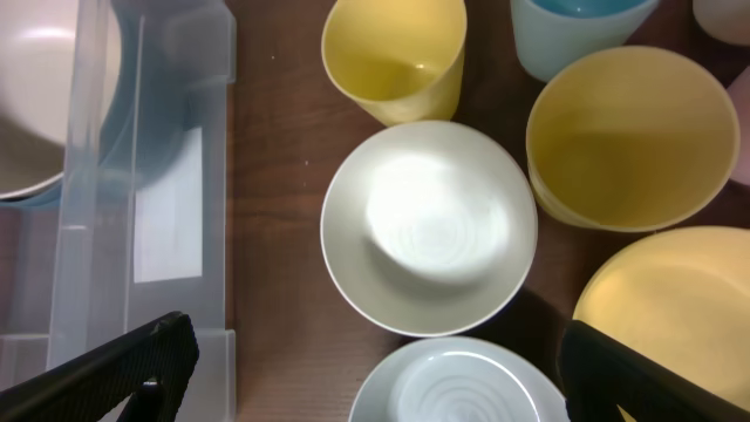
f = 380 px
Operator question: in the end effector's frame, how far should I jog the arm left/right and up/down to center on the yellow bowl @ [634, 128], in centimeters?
Move the gripper 13.3 centimeters right and 2.9 centimeters up.

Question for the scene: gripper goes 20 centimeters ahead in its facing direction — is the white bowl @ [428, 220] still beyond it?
no

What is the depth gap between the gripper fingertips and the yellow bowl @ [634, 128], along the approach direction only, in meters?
About 0.121 meters.

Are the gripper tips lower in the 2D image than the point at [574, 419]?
No.

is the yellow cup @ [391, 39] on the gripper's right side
yes

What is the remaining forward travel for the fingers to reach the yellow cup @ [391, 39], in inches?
Roughly 7.5 inches ahead of the tips.

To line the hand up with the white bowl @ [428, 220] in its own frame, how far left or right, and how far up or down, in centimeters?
In the tool frame, pointing the fingers straight at the white bowl @ [428, 220] calls for a shift of 3.6 centimeters right and 4.0 centimeters down.

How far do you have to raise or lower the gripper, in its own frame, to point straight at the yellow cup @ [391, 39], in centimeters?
In the gripper's own frame, the vertical correction needed to align with the yellow cup @ [391, 39] is 7.0 centimeters up.

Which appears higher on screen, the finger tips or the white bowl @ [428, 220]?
In the photo, the white bowl @ [428, 220] appears higher than the finger tips.

